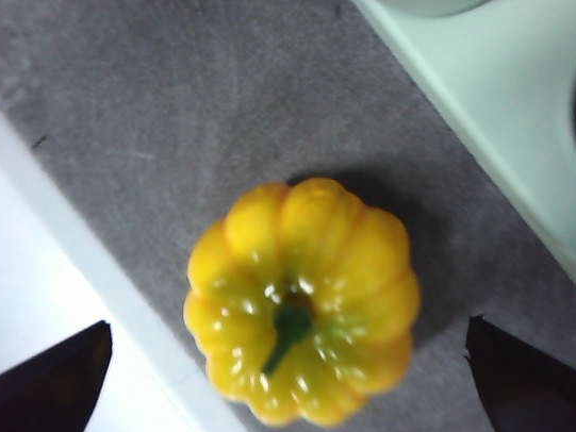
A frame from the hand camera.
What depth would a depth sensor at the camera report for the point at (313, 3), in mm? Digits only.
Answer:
182
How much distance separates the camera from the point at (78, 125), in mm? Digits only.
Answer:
211
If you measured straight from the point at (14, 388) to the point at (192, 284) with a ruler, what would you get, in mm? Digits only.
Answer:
81
